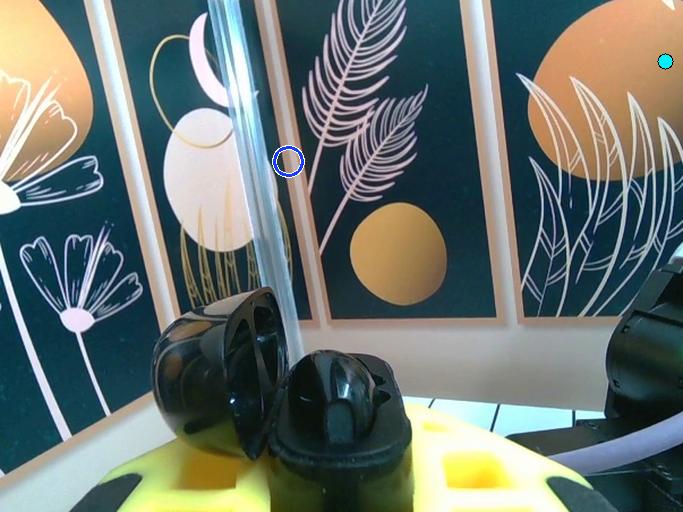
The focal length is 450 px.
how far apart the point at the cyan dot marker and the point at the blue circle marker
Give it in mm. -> 580
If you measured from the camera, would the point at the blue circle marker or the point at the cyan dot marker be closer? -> point at the cyan dot marker
